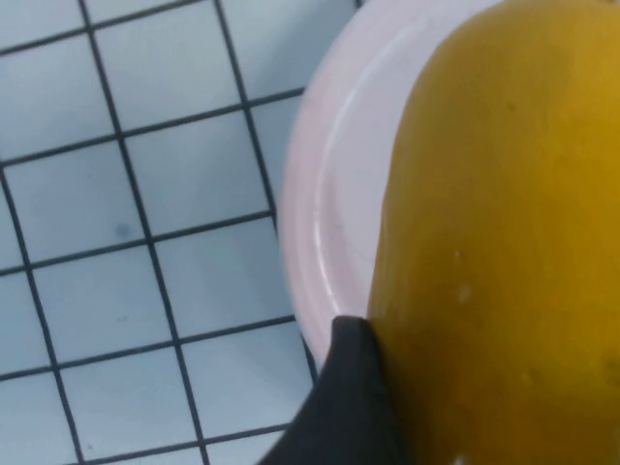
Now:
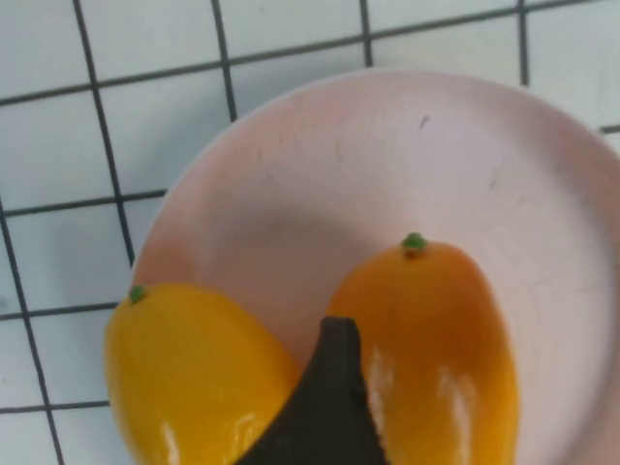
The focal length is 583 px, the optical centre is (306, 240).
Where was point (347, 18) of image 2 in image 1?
out of view
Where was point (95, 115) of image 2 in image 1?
[220, 20]
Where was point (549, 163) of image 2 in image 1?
out of view
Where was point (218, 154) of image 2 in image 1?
[364, 27]
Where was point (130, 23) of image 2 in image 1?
out of view
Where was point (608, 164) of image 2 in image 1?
out of view
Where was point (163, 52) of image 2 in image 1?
out of view
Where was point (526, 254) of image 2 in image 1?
out of view
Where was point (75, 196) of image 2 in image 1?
[200, 107]
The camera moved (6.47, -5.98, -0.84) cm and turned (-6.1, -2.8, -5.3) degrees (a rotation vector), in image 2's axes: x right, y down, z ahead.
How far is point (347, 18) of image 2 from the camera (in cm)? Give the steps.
Match in image 1: out of view, so can't triangulate
Depth ≈ 19.2 cm
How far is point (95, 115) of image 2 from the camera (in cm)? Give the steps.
Match in image 1: (220, 20)
Lens distortion: small
With the camera's turn undone = (220, 20) rotated by (6.1, 2.8, 5.3) degrees = (270, -59)
Parallax in x = 270 - 95 = 175 px
Pixels from centre = 270 - 306 = -36 px
Depth = (focal length * move right - pixels from centre * move ahead) / parallax = (583 * 6.47 - (-36) * (-0.84)) / 175 = (3772.01 - 30.24) / 175 = 3741.77 / 175 = 21.4 cm
